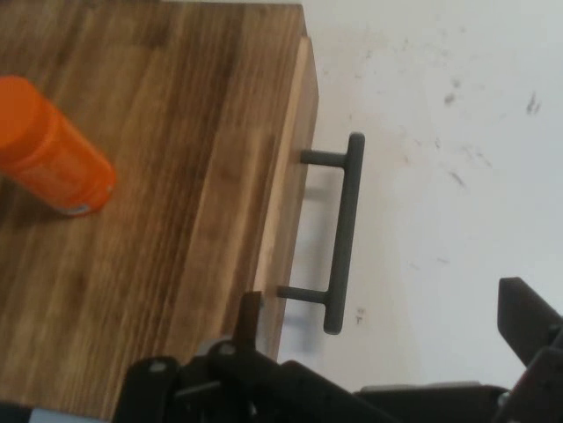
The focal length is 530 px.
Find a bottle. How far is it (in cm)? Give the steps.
Position in the image: (54, 145)
Edge pixels: (15, 180), (69, 122)
Size in pixels = √((69 - 15)² + (180 - 122)²) = 79 px
Real size ≈ 5.1 cm
Distance = focal length × real size / size in pixels = 530 × 5.1 / 79 = 34.2 cm
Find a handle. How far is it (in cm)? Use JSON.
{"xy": [342, 233], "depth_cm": 44.7}
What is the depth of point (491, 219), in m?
0.507
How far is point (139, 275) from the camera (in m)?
0.386
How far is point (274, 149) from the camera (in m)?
0.414
